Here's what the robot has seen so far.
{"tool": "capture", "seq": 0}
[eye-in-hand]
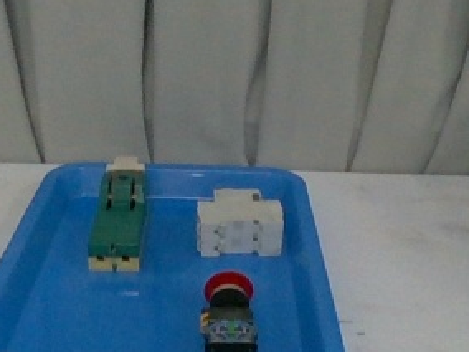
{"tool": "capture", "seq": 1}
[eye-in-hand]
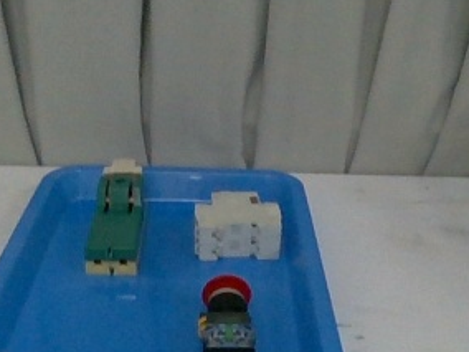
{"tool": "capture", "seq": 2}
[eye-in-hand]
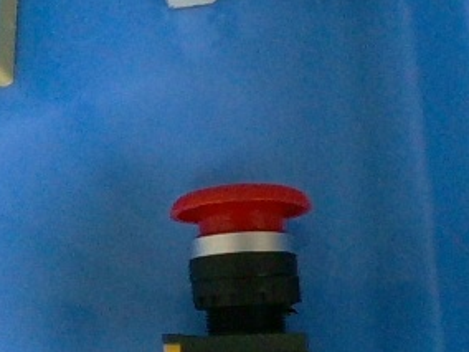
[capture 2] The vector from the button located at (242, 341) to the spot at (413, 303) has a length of 5.8cm.
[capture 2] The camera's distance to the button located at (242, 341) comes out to 15.4cm.
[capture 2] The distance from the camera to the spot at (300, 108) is 20.6cm.
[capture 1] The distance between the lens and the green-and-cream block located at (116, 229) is 56.1cm.
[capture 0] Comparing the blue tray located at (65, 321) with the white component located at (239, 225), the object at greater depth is the white component.
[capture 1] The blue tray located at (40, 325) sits 48.9cm from the camera.
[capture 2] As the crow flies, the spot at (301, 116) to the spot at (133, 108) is 5.3cm.
